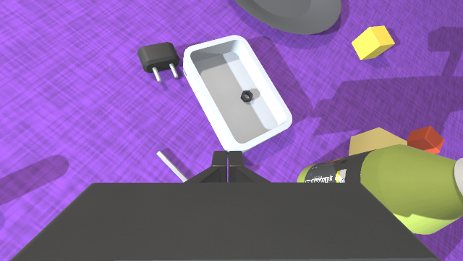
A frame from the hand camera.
**Question:** quick check: the block at <425, 140> left or right of the tool tip
**Answer:** Right.

**Question:** Is the nut at <248, 94> leftward or rightward of the gripper?
**Answer:** Right.

**Question:** left/right + up/down from the gripper axis to the driver bit at <171, 166>
**Answer:** Left by 5.6 cm, down by 3.4 cm.

**Question:** How far laterally do the gripper fingers have to travel to be aligned with the block at <372, 42>?
**Answer:** Right by 22.6 cm.

**Question:** Distance the end effector must still advance to draw even with the nut at <248, 94>?
**Answer:** 12.4 cm.

**Question:** How far ahead of the fingertips, in the direction they point, is the block at <425, 140>?
**Answer:** 12.6 cm.

**Question:** whats the distance gripper tips -> the charger at <158, 59>
**Answer:** 14.4 cm.

**Question:** Which is closer to the gripper's jaws: pixel <346, 125>, or pixel <275, 98>?
**Answer:** Pixel <275, 98>.

